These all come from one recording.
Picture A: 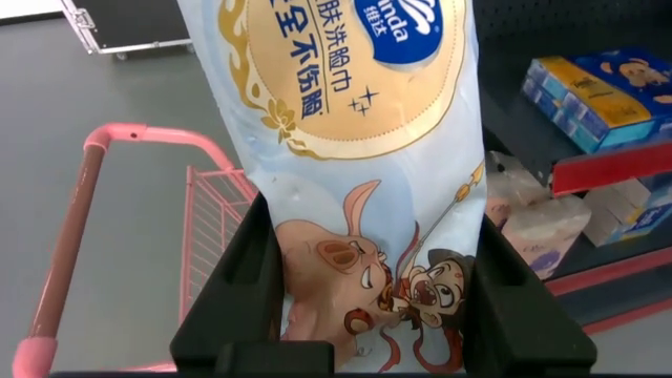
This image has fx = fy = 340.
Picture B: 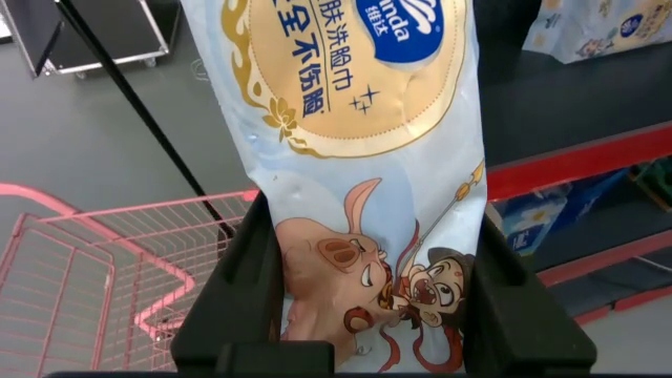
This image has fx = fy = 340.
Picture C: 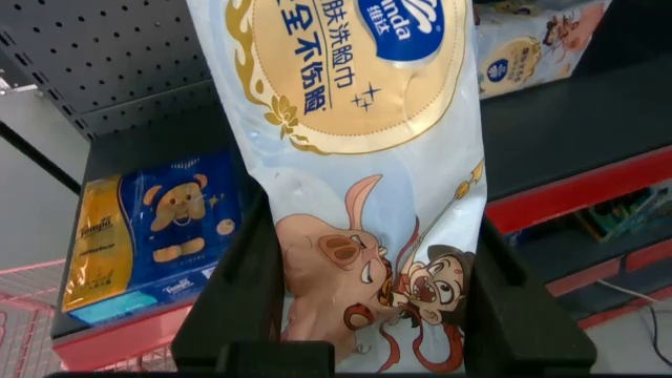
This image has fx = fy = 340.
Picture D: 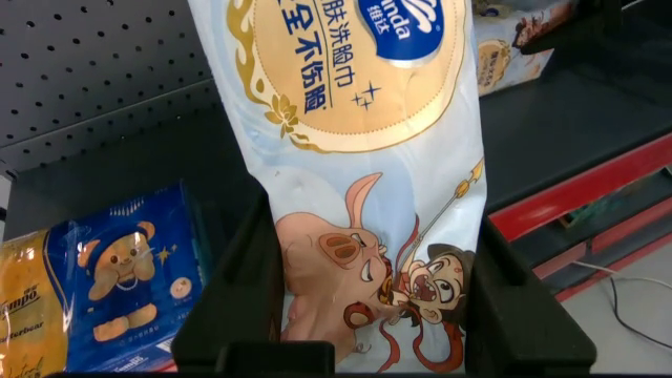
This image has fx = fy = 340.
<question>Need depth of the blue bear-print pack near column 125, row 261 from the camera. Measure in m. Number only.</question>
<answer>0.29</answer>
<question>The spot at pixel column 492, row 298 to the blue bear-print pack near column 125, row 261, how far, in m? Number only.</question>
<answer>0.29</answer>
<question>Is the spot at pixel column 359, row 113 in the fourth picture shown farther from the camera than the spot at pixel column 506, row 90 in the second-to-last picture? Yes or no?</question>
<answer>No.</answer>
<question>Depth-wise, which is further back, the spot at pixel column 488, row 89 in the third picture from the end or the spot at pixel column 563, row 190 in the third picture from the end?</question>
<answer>spot at pixel column 563, row 190 in the third picture from the end</answer>
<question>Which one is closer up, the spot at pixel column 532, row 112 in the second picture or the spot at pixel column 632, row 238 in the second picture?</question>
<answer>spot at pixel column 532, row 112 in the second picture</answer>
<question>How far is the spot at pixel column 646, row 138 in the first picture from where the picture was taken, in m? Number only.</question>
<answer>0.41</answer>
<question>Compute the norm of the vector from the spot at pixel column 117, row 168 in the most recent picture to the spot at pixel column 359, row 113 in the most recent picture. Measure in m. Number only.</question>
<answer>0.43</answer>
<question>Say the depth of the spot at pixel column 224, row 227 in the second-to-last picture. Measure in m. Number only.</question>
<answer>0.31</answer>
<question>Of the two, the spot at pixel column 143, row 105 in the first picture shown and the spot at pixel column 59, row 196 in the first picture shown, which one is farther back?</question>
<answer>spot at pixel column 143, row 105 in the first picture shown</answer>
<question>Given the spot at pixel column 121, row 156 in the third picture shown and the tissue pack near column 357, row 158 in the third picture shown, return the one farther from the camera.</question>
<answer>spot at pixel column 121, row 156 in the third picture shown</answer>
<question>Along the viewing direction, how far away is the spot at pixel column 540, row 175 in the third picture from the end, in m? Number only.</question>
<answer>0.40</answer>
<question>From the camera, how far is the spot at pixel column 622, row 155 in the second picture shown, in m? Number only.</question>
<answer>0.42</answer>
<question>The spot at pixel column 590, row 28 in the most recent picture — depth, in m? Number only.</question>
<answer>0.37</answer>
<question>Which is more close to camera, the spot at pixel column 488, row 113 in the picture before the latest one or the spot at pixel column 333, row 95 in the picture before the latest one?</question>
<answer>spot at pixel column 333, row 95 in the picture before the latest one</answer>
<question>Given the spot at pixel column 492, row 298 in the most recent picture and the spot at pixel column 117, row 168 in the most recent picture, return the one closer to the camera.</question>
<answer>spot at pixel column 492, row 298 in the most recent picture</answer>
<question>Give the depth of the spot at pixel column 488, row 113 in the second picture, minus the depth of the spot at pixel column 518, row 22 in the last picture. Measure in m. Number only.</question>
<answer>0.09</answer>
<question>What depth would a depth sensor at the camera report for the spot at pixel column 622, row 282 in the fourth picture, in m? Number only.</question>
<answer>1.17</answer>
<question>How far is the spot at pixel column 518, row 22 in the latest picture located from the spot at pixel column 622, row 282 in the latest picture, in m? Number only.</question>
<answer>1.23</answer>
